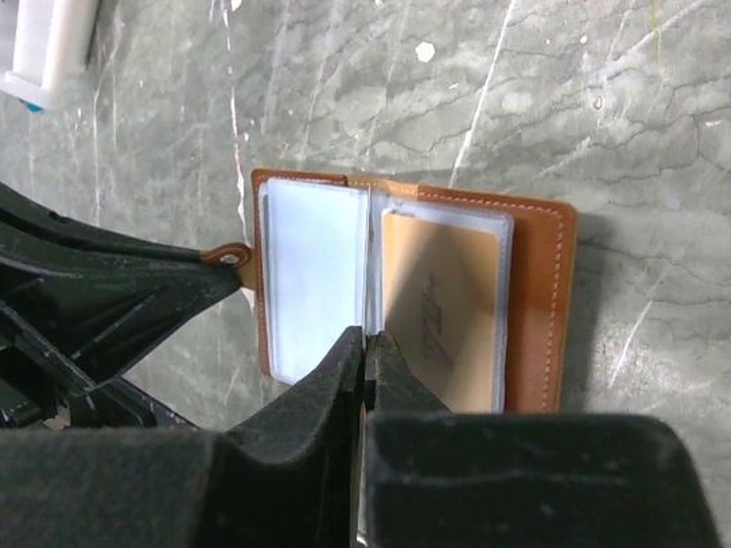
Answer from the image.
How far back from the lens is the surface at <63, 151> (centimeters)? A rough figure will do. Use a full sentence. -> The surface at <63, 151> sits 42cm from the camera.
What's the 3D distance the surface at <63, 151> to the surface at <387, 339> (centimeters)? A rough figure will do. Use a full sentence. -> From the surface at <63, 151> to the surface at <387, 339> it is 40cm.
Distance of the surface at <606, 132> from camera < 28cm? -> Yes
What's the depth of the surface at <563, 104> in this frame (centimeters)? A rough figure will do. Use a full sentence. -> Seen from the camera, the surface at <563, 104> lies at a depth of 15cm.
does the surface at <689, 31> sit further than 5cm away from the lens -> Yes
